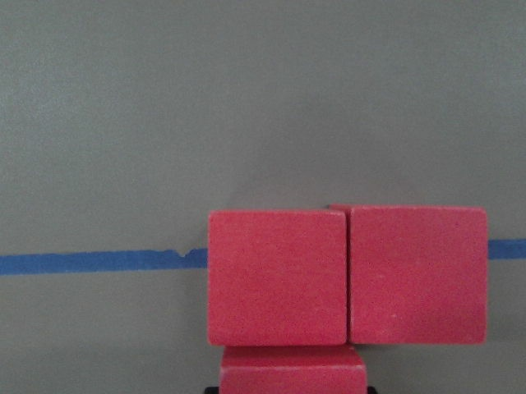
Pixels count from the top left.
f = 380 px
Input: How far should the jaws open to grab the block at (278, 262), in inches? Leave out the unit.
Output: 2.0
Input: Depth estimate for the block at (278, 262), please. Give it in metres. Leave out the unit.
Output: 0.140
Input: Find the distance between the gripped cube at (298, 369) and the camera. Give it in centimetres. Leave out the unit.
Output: 13.2
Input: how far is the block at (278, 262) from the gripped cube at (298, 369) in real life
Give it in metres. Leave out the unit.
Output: 0.037
